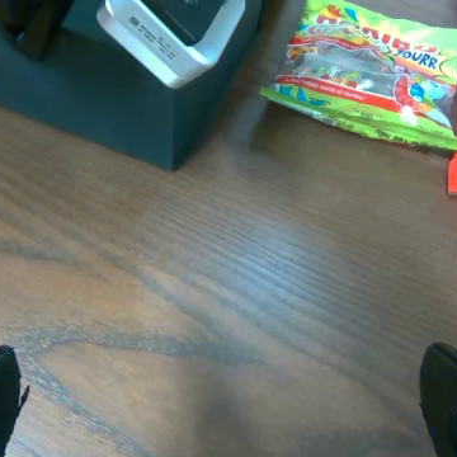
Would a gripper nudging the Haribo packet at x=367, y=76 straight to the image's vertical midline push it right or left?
Left
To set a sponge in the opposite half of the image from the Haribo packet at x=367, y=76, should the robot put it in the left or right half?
Left
